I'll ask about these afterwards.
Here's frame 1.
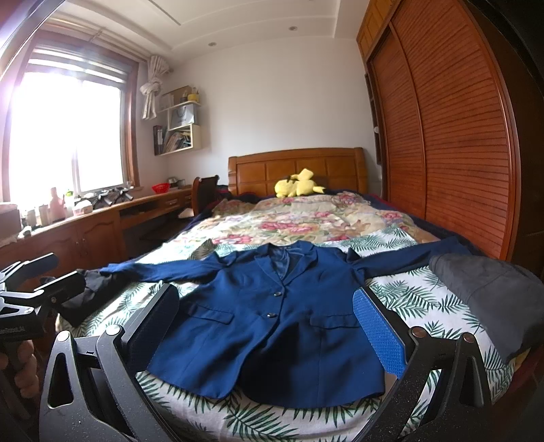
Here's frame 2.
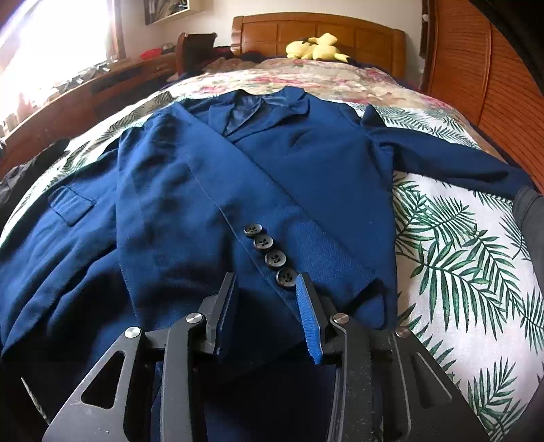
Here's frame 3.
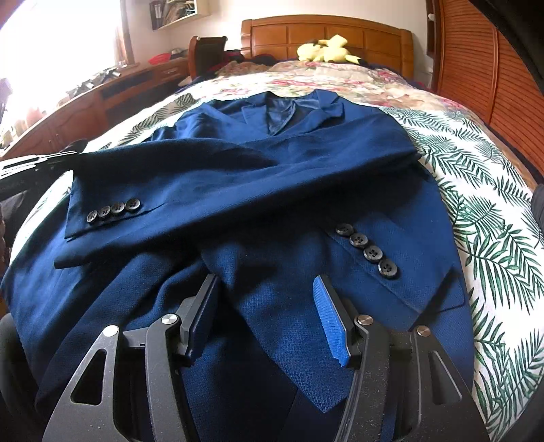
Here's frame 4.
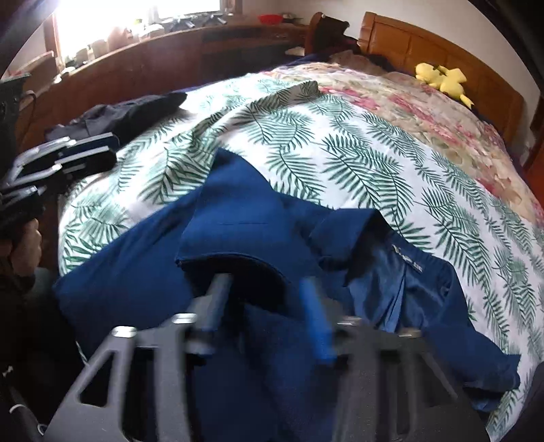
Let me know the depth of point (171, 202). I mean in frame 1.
6.3 feet
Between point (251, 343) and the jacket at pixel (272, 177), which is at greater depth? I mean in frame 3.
The jacket at pixel (272, 177)
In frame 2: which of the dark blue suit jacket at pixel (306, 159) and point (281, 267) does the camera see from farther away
The dark blue suit jacket at pixel (306, 159)
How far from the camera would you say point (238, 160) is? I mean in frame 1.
7.3 feet
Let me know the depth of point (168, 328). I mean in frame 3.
0.2 feet
